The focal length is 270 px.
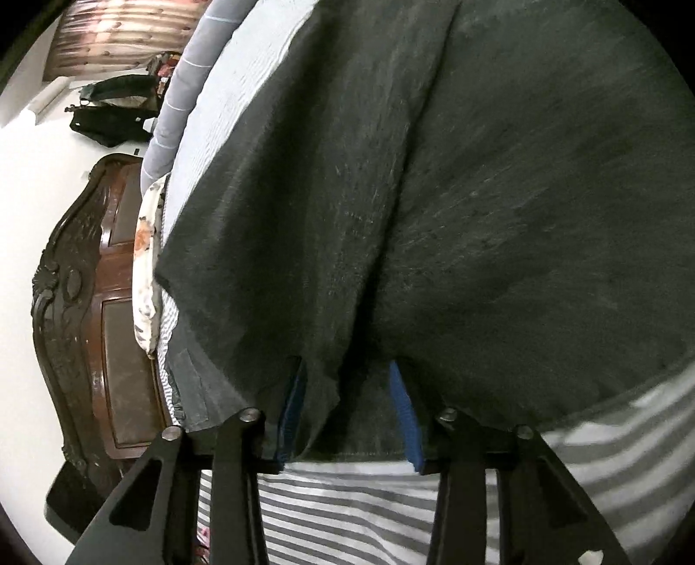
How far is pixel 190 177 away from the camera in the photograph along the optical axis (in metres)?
0.41

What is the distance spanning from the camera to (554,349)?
72 mm

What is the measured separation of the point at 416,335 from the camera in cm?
11.1

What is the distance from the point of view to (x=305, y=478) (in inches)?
7.09

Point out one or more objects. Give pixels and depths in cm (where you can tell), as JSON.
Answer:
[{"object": "carved wooden headboard", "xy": [87, 304]}, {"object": "pants", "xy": [435, 196], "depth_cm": 9.8}]

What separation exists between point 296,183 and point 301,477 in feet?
0.71

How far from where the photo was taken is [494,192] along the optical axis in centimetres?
8.1

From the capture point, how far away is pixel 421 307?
0.11 metres

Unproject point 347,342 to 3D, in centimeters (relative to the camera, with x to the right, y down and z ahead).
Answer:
(0.0, 2.3, 12.9)

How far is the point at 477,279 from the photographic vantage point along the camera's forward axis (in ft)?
0.29

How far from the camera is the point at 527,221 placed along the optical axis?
7.4 centimetres

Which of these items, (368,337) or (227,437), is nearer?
(227,437)

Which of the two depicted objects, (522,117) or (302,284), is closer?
(522,117)

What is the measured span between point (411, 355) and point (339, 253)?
57mm

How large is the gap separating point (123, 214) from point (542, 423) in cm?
178.8

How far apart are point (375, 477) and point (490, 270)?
0.443 feet

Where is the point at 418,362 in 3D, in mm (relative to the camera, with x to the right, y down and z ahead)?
(32, 30, 111)

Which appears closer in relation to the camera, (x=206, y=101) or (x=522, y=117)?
(x=522, y=117)
